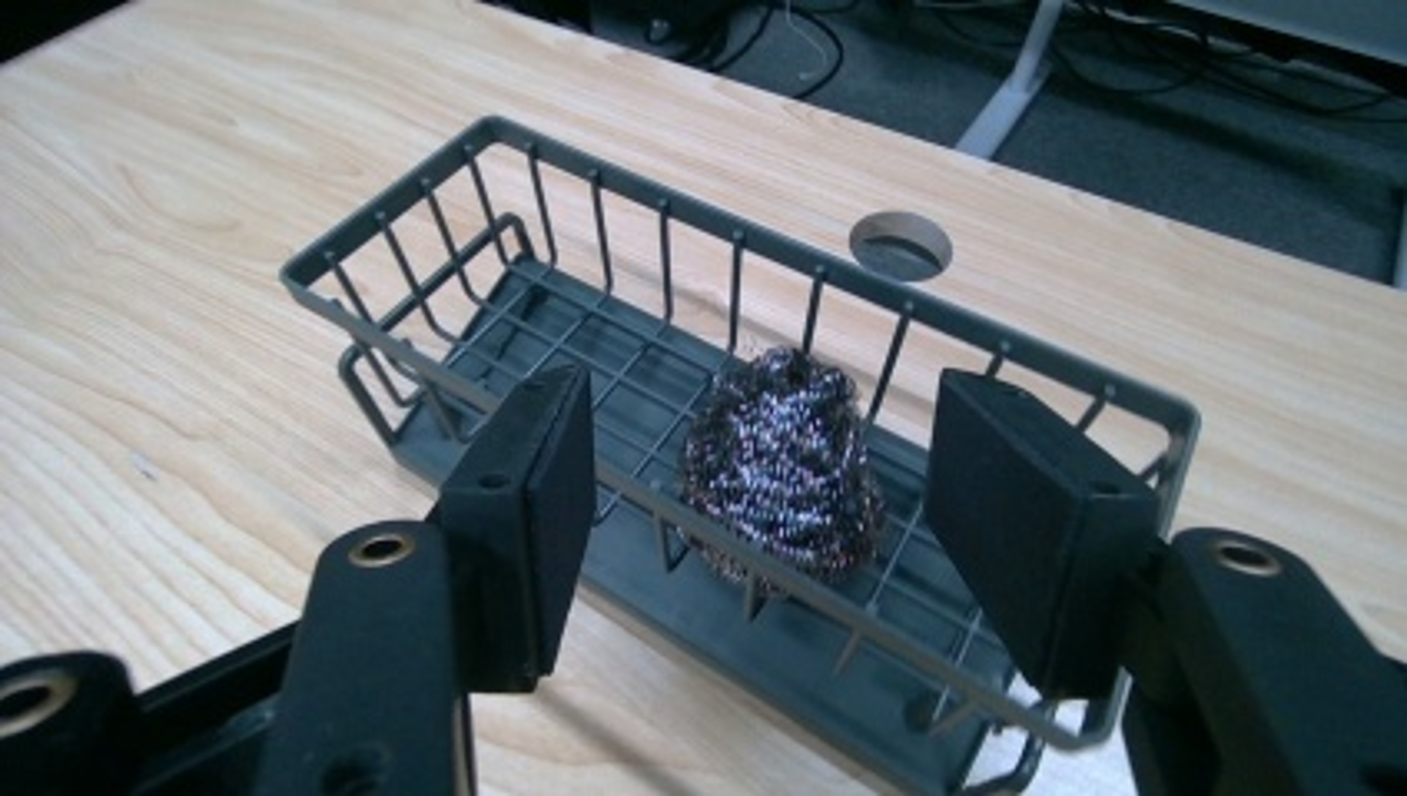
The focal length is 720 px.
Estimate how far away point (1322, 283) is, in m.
0.333
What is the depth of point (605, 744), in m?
0.225
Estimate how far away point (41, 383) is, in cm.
30.9
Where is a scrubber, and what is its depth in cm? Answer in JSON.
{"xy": [788, 465], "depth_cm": 16.8}
